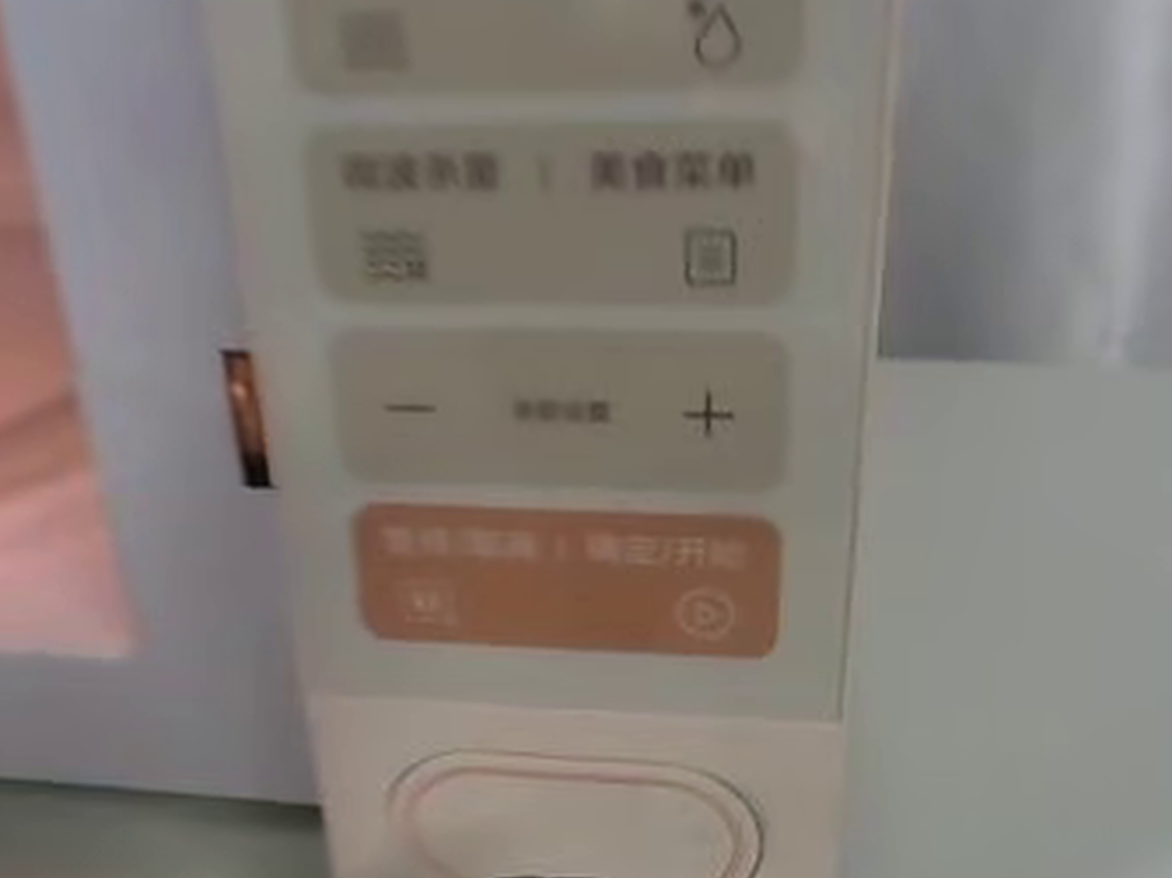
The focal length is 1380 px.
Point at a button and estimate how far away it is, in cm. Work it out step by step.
Pixel: (669, 834)
Edge pixels: (392, 813), (762, 844)
Apparent size = sqrt((762 - 392)**2 + (844 - 813)**2) = 371 px
Physical size ~ 5.7 cm
Depth = focal length * physical size / apparent size = 1380 * 5.7 / 371 = 21.2 cm
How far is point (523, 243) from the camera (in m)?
0.167
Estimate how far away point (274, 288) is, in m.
0.176
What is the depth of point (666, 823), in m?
0.208
